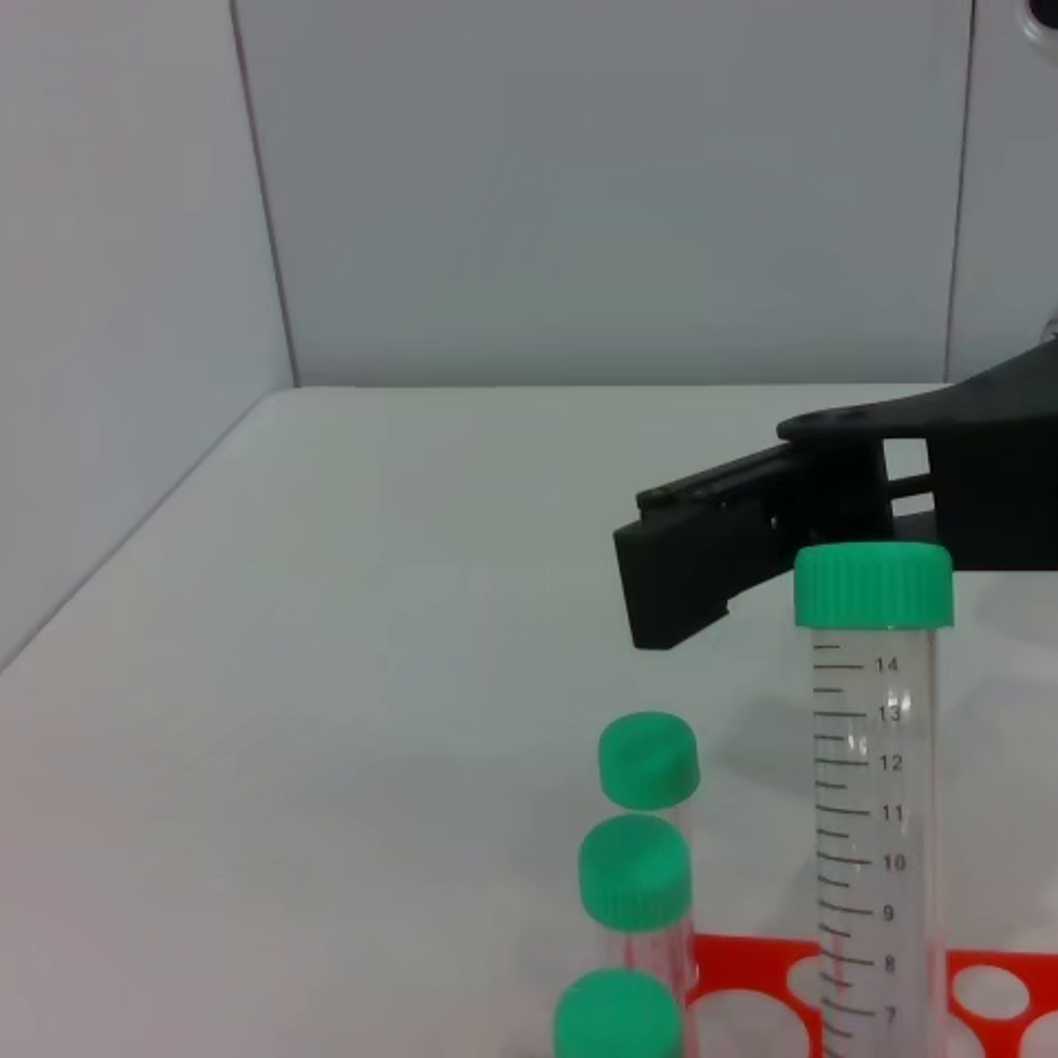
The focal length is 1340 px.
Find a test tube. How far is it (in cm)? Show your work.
Location: (618, 1012)
Opposite edges: (556, 1012), (679, 1012)
Span in pixels = 679 - 556 = 123 px
True span ~ 2.0 cm
Depth = focal length * true span / span in pixels = 1340 * 2.0 / 123 = 21.8 cm
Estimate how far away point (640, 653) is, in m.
0.52
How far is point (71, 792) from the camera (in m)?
0.46
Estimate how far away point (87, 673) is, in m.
0.53
